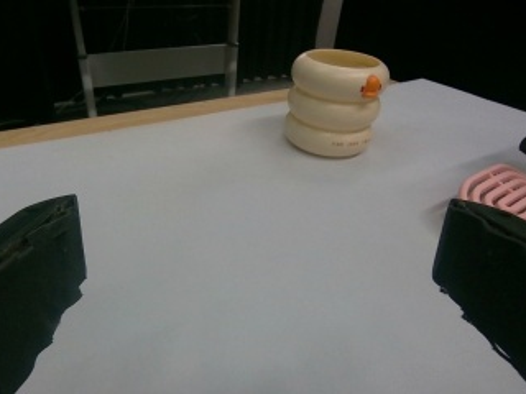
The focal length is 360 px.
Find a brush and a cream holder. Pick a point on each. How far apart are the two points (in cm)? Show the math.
Brush: pixel (513, 192), depth ≈ 30.0 cm
Cream holder: pixel (337, 102), depth ≈ 36.4 cm
Offset in the image plane ≈ 16.0 cm
Depth offset = 36.4 − 30.0 = 6.4 cm
Total distance = √(offset in the image plane² + depth offset²) = √(16.0² + 6.4²) = 17.2 cm
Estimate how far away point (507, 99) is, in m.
0.988
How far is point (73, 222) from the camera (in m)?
0.083
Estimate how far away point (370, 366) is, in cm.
20.1
